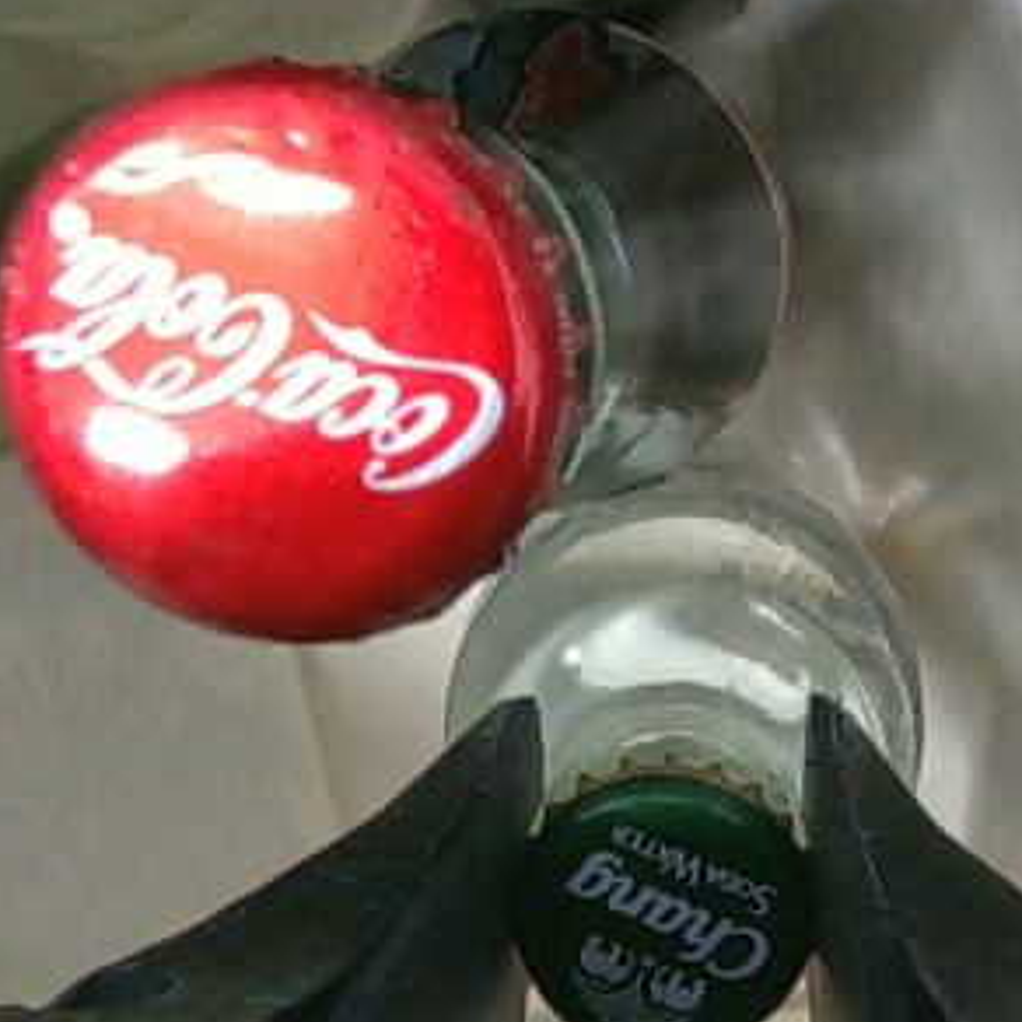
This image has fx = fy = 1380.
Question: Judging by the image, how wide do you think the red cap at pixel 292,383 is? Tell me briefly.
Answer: The red cap at pixel 292,383 is roughly 26 mm across.

